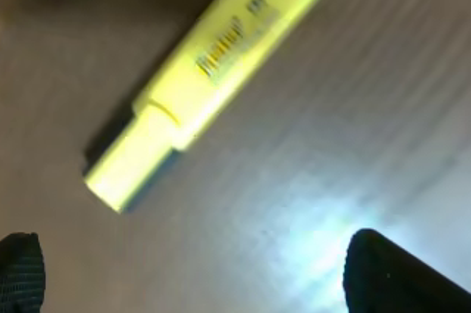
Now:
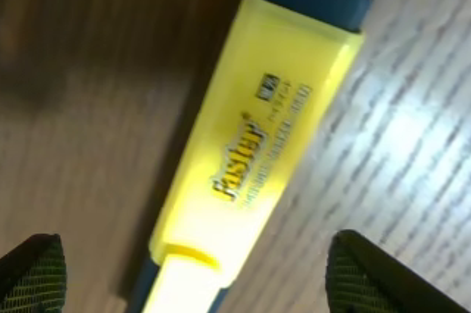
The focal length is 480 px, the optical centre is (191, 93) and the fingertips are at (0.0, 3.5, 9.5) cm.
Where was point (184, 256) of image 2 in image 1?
[159, 109]
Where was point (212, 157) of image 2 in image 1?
[203, 42]
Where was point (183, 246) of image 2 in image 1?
[159, 103]
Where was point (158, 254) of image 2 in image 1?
[138, 107]
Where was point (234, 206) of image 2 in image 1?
[207, 82]
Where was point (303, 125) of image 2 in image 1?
[269, 35]
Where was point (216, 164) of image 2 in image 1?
[204, 47]
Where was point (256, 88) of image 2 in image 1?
[248, 2]
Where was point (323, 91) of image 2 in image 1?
[287, 17]
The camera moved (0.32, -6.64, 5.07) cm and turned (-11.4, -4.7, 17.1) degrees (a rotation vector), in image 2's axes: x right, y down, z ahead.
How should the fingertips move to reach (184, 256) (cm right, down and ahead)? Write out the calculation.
Match in image 1: (159, 109)
Lens distortion: small
Without the rotation = (159, 109) rotated by (11.4, 4.7, -17.1) degrees = (190, 17)
Parallax in y = 17 − 256 = -239 px
Pixels from centre = 17 − 93 = -76 px
Depth = (focal length × move down − pixels from centre × move ahead) ÷ parallax = (480 × (-6.64) − (-76) × 5.07) ÷ (-239) = (-3187.2 − (-385.32)) ÷ (-239) = -2801.88 ÷ (-239) = 11.7 cm
Right of the camera = (x − centre x) × depth ÷ focal length = (184 − 191) × 11.7 ÷ 480 = -0.2 cm
Down from the camera = (y − centre y) × depth ÷ focal length = (256 − 93) × 11.7 ÷ 480 = 4.0 cm
From the fingertips = (right, down, depth) − fingertips = (-0.2, 4.0, 11.7) − (0.0, 3.5, 9.5) = (-0.2, 0.5, 2.2) cm
If I closed now, would that point be between the fingertips? no
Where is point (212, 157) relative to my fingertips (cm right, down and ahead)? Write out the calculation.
Match in image 1: (203, 42)
Lens distortion: small
Without the rotation = (203, 42) rotated by (11.4, 4.7, -17.1) degrees = (213, -64)
Parallax in y = -64 − 157 = -221 px
Pixels from centre = -64 − 93 = -157 px
Depth = (focal length × move down − pixels from centre × move ahead) ÷ parallax = (480 × (-6.64) − (-157) × 5.07) ÷ (-221) = (-3187.2 − (-795.99)) ÷ (-221) = -2391.21 ÷ (-221) = 10.8 cm
Right of the camera = (x − centre x) × depth ÷ focal length = (212 − 191) × 10.8 ÷ 480 = 0.5 cm
Down from the camera = (y − centre y) × depth ÷ focal length = (157 − 93) × 10.8 ÷ 480 = 1.4 cm
From the fingertips = (right, down, depth) − fingertips = (0.5, 1.4, 10.8) − (0.0, 3.5, 9.5) = (0.5, -2.1, 1.3) cm
If I closed now, would that point be between the fingertips? no
